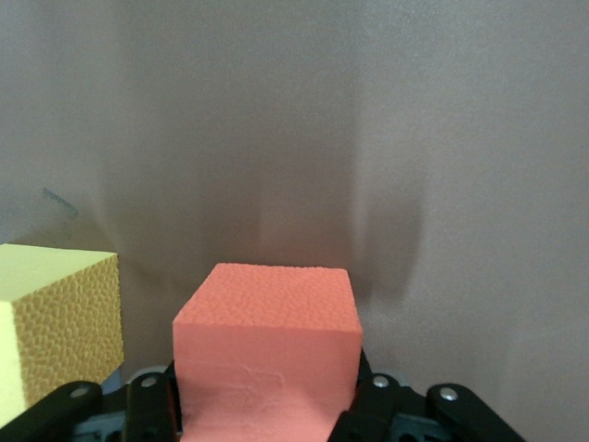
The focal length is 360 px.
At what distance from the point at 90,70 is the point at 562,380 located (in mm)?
257

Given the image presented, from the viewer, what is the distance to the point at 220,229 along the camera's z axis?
6.63 inches

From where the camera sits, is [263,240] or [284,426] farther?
[263,240]

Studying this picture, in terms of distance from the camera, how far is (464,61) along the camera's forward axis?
142 millimetres

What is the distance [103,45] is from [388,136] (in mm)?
131

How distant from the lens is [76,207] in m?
0.175

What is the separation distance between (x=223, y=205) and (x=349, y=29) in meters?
0.092

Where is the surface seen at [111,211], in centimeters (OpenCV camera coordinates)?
(-8.8, -0.5, 17.4)

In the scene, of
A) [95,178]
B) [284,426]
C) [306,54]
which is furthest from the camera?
[95,178]

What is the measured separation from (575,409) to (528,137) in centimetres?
12.8

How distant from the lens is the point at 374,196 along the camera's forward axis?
0.157 meters

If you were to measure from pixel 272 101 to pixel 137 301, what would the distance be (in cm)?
11.8

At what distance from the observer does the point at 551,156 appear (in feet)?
0.475

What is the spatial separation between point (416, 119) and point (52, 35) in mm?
164

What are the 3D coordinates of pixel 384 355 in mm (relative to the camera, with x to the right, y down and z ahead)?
(43, 64, 171)

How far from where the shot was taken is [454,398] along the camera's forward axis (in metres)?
0.102

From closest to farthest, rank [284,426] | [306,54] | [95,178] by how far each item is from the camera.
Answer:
[284,426] < [306,54] < [95,178]

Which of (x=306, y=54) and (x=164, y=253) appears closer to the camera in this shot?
(x=306, y=54)

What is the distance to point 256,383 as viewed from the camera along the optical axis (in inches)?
4.41

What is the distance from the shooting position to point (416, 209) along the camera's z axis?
0.156 meters

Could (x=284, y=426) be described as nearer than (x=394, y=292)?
Yes

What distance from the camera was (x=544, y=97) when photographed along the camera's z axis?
141 mm

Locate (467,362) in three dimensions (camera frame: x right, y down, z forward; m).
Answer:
(0.081, 0.067, 0.166)
